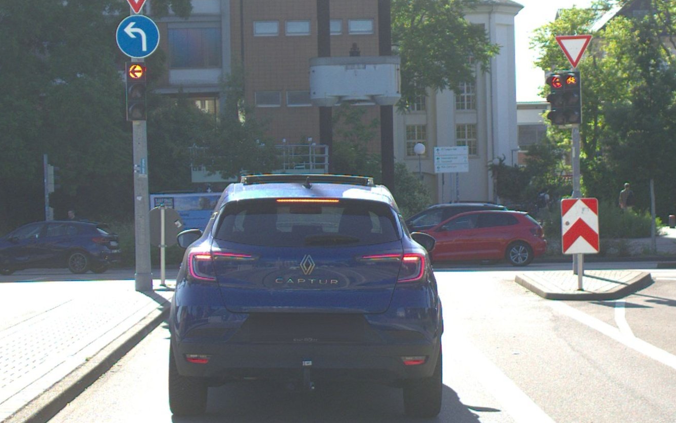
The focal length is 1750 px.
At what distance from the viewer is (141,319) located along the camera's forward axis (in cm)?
1849

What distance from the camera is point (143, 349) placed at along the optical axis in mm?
16006

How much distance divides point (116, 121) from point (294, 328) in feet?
174

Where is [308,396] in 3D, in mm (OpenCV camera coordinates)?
(-185, 1131, 10773)

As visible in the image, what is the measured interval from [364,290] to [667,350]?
6.78m

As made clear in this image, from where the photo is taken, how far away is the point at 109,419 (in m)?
11.6

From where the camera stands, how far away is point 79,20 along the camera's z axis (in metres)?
64.8

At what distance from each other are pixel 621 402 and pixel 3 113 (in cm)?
5118

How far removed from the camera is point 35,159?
6211 cm

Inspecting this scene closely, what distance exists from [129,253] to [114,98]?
1804cm

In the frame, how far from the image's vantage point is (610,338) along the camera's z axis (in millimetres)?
18177

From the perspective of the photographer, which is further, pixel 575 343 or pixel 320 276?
pixel 575 343

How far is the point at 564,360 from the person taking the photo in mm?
15800

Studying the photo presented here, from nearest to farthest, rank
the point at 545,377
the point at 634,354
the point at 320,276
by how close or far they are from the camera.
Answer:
the point at 320,276
the point at 545,377
the point at 634,354

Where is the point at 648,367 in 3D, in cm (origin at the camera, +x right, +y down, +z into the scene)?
(272, 135, 1530)

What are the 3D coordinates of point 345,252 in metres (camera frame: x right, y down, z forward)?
(0.05, 0.25, 10.92)

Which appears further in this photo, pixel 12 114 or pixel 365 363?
pixel 12 114

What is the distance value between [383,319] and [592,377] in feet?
13.5

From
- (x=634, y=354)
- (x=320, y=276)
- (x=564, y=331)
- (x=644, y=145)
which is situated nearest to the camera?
(x=320, y=276)

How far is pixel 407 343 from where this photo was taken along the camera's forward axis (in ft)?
35.5

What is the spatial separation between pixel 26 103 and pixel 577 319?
4429 centimetres

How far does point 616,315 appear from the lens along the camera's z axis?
21.0 metres

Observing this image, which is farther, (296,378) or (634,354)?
(634,354)
